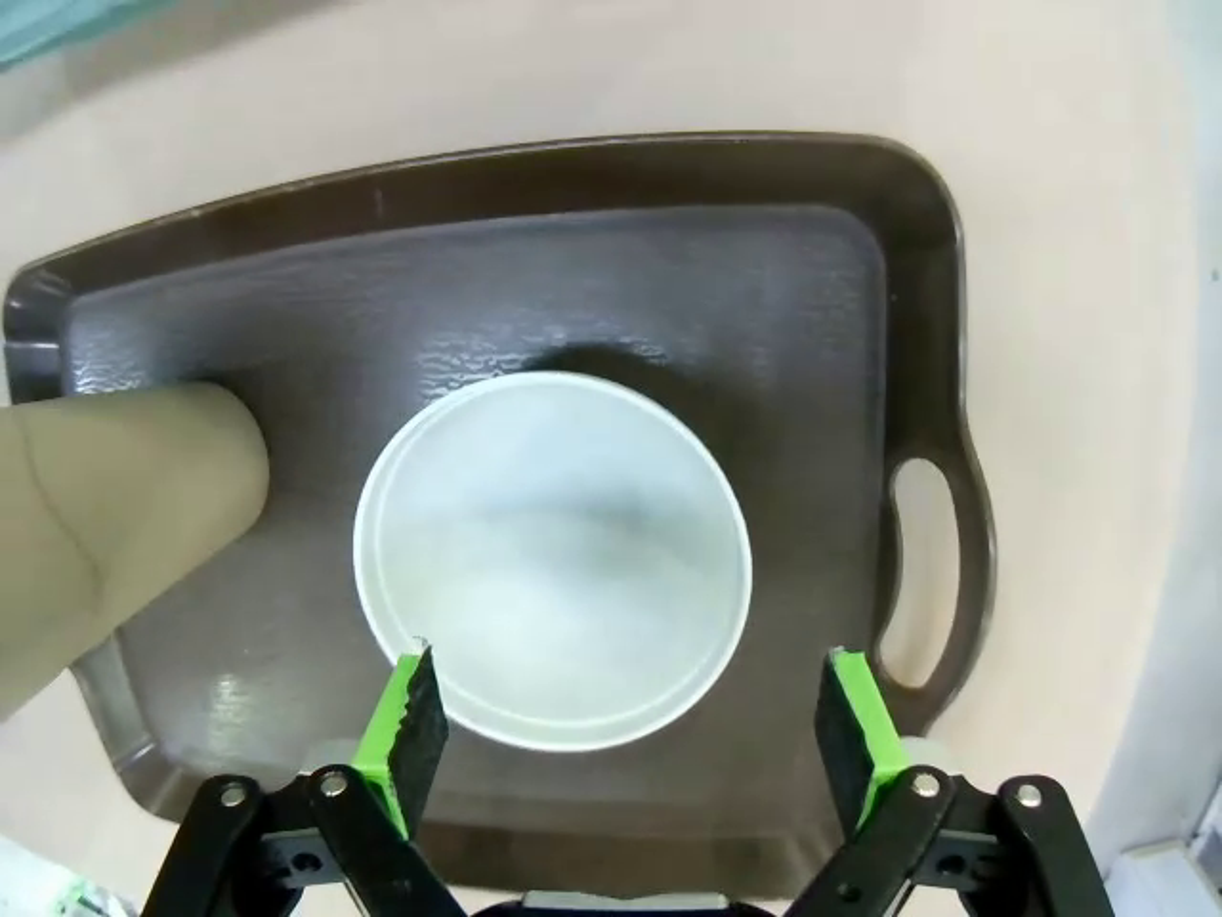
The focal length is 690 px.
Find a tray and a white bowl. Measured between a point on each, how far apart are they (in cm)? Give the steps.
Tray: pixel (766, 281), depth ≈ 21.7 cm
White bowl: pixel (554, 533), depth ≈ 23.9 cm
Offset across the image ≈ 10.9 cm
Depth offset = 23.9 - 21.7 = 2.2 cm
Distance = √(offset across the image² + depth offset²) = √(10.9² + 2.2²) = 11.1 cm
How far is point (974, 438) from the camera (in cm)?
22.5
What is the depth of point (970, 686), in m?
0.250
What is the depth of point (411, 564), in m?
0.219
